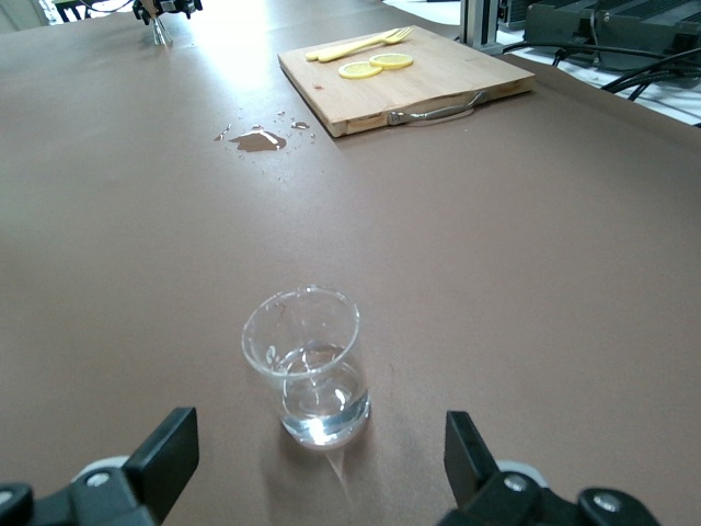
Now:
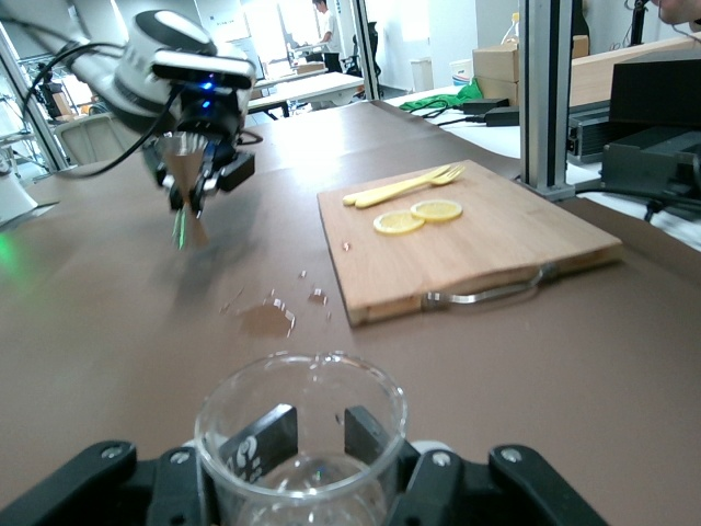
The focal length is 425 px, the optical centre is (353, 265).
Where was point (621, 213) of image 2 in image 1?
[536, 61]
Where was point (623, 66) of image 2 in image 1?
out of view
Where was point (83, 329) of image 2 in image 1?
[86, 161]
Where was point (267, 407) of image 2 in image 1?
moved
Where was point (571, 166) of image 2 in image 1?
[501, 31]
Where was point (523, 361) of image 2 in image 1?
[463, 147]
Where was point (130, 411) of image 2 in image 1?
[165, 200]
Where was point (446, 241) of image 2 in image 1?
[402, 80]
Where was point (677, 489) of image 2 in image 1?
[552, 192]
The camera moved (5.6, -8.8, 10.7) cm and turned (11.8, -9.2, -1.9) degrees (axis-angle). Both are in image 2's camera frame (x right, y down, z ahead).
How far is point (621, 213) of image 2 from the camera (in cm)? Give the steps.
Match in image 1: (536, 61)
Lens distortion: small
Without the rotation = (536, 61) rotated by (-11.8, 9.2, 1.9) degrees = (611, 155)
Shift in y = 155 - 213 = -58 px
Pixels from centre = 155 - 265 = -110 px
Depth = (focal length * move down - pixels from centre * move ahead) / shift = (425 * (-8.8) - (-110) * 10.7) / (-58) = (-3740 - (-1177)) / (-58) = -2563 / (-58) = 44.2 cm
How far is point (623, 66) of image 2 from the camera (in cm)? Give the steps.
Match in image 1: out of view, so can't triangulate
Estimated depth: about 51.0 cm
